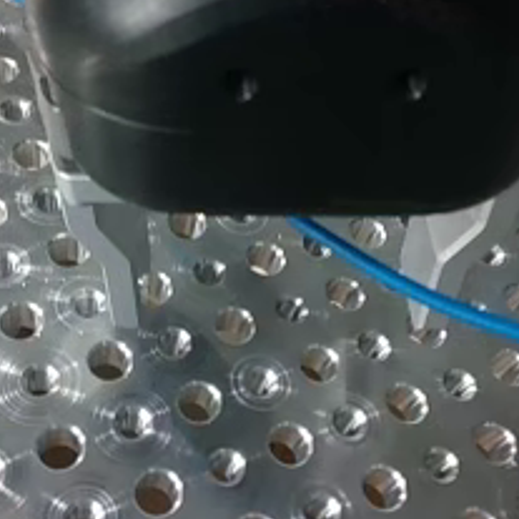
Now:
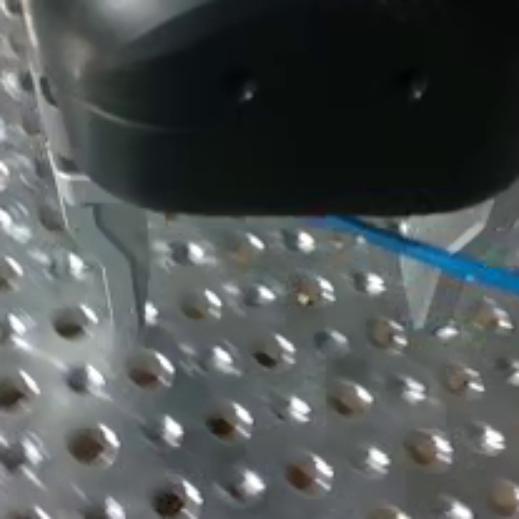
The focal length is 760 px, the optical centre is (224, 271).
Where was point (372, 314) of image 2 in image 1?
[473, 421]
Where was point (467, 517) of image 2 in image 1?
out of view
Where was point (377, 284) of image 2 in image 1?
[469, 383]
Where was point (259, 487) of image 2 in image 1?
out of view
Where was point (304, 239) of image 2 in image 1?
[382, 343]
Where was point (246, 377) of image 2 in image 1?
out of view
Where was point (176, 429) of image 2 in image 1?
out of view
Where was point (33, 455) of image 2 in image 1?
out of view
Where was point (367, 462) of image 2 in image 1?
out of view
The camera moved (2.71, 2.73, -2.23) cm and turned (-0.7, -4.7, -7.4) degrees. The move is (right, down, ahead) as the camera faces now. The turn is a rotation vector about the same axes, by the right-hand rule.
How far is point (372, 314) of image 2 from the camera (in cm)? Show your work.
Same point in image 1: (473, 421)
Lens distortion: small
Corrected for the turn = (473, 421) rotated by (0.7, 4.7, 7.4) degrees = (521, 451)
Shift in x = 521 − 372 = 149 px
Pixels from centre = 521 − 224 = 297 px
Depth = (focal length × move right − pixels from centre × move ahead) / shift = (760 × 2.71 − 297 × (-2.23)) / 149 = (2059.6 − (-662.31)) / 149 = 2721.91 / 149 = 18.3 cm
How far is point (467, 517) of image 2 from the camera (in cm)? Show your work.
Same point in image 1: out of view, so can't triangulate
Depth by eye ≈ 16.2 cm
